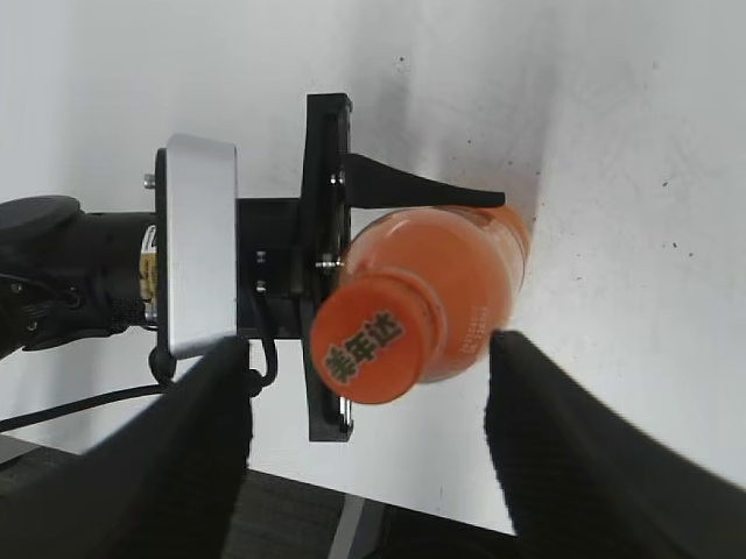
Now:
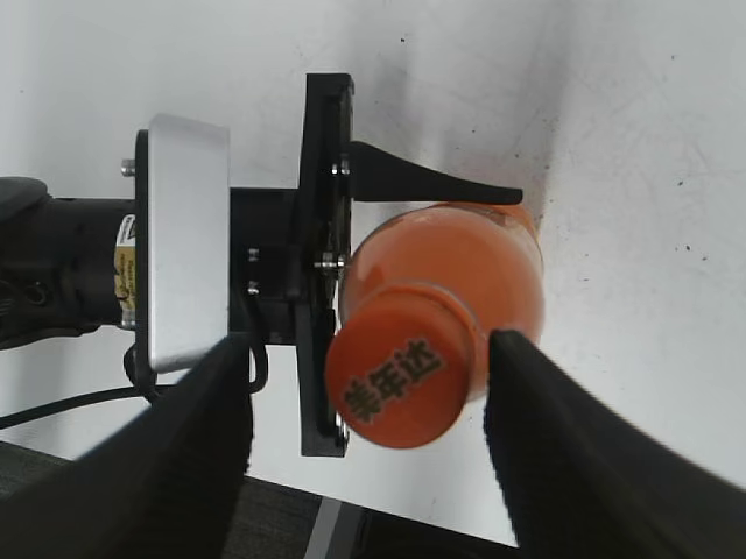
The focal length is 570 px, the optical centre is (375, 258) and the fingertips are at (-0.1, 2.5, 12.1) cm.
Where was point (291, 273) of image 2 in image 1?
[295, 272]
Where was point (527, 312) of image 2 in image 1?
[495, 299]
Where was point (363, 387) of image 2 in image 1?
[340, 353]
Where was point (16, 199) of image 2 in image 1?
[52, 215]
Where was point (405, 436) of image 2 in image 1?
[376, 393]
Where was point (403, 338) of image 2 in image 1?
[371, 311]
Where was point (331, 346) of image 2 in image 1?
[314, 322]
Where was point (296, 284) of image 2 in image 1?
[299, 282]
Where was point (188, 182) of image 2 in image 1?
[200, 192]
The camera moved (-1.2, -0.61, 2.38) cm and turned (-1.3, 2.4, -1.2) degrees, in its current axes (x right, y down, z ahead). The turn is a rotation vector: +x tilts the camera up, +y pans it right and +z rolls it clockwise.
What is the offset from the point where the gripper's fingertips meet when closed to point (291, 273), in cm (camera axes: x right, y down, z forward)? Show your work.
Match in image 1: (295, 272)
Lens distortion: small
With the camera's turn undone = (295, 272) rotated by (1.3, -2.4, 1.2) degrees = (270, 257)
Shift in x = 270 - 291 = -21 px
Pixels from centre = 270 - 375 = -105 px
Depth = (focal length · move right - pixels from centre · move ahead) / shift = (570 · (-1.2) - (-105) · 2.38) / (-21) = (-684 - (-249.9)) / (-21) = -434.1 / (-21) = 20.7 cm
Right of the camera = (x - centre x) · depth / focal length = (291 - 375) · 20.7 / 570 = -3.1 cm
Down from the camera = (y - centre y) · depth / focal length = (273 - 258) · 20.7 / 570 = 0.5 cm
From the fingertips = (right, down, depth) - fingertips = (-3.1, 0.5, 20.7) - (-0.1, 2.5, 12.1) = (-3.0, -2.0, 8.6) cm
Between the fingers? no
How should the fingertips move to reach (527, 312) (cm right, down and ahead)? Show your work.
Match in image 1: (495, 299)
Lens distortion: small
With the camera's turn undone = (495, 299) rotated by (1.3, -2.4, 1.2) degrees = (469, 288)
Shift in x = 469 - 527 = -58 px
Pixels from centre = 469 - 375 = 94 px
Depth = (focal length · move right - pixels from centre · move ahead) / shift = (570 · (-1.2) - 94 · 2.38) / (-58) = (-684 - 223.72) / (-58) = -907.72 / (-58) = 15.7 cm
Right of the camera = (x - centre x) · depth / focal length = (527 - 375) · 15.7 / 570 = 4.2 cm
Down from the camera = (y - centre y) · depth / focal length = (312 - 258) · 15.7 / 570 = 1.5 cm
From the fingertips = (right, down, depth) - fingertips = (4.2, 1.5, 15.7) - (-0.1, 2.5, 12.1) = (4.3, -1.0, 3.6) cm
Between the fingers? no
